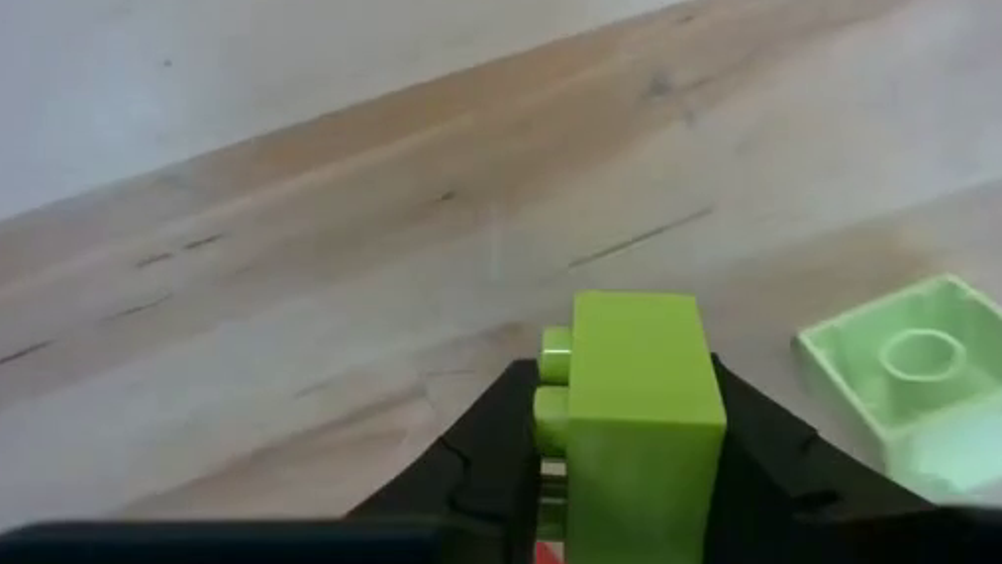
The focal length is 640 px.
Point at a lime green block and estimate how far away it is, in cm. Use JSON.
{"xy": [961, 392], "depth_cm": 10.1}
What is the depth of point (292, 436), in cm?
12.9
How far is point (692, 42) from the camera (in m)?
0.100
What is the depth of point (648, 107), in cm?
10.4
